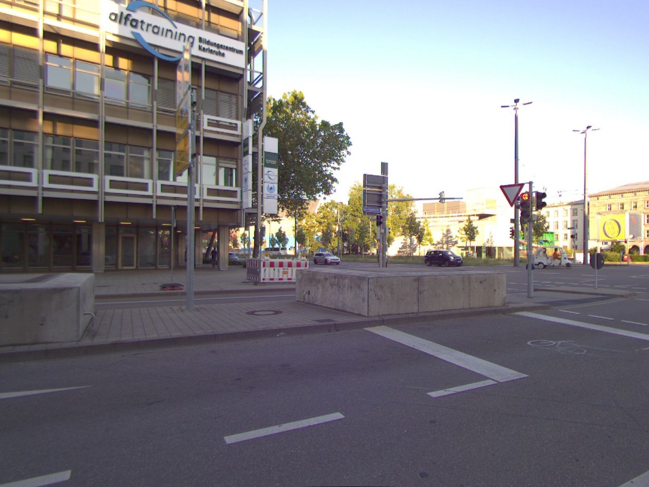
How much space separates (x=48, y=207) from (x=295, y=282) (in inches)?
681

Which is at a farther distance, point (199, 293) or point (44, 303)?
point (199, 293)

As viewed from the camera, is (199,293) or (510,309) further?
(199,293)

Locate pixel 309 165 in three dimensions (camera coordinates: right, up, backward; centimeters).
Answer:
(-118, 625, -3356)

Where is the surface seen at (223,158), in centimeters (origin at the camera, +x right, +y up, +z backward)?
(-638, 516, -2599)

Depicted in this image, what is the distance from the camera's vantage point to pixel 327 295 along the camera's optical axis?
903 cm

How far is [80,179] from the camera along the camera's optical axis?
72.6ft

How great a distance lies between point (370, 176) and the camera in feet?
91.5

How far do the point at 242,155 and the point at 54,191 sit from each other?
380 inches

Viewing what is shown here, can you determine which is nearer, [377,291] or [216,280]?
[377,291]

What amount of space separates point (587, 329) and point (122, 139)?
23.9 m

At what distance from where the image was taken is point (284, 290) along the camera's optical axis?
15216mm

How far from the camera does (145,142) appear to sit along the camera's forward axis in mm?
23673

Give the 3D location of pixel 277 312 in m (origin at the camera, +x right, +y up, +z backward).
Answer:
(-0.94, -1.34, -8.12)

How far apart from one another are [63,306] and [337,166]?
30.7 m

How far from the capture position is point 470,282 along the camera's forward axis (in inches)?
346

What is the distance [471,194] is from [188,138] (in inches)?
2995

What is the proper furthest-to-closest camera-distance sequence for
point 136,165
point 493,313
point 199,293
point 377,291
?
point 136,165 > point 199,293 > point 493,313 > point 377,291

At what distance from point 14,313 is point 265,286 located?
10.9m

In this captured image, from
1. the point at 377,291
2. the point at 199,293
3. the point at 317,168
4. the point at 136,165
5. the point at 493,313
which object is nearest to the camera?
the point at 377,291

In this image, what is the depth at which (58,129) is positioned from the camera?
21749 millimetres

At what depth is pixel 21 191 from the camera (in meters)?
20.1

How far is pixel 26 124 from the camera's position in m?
21.1
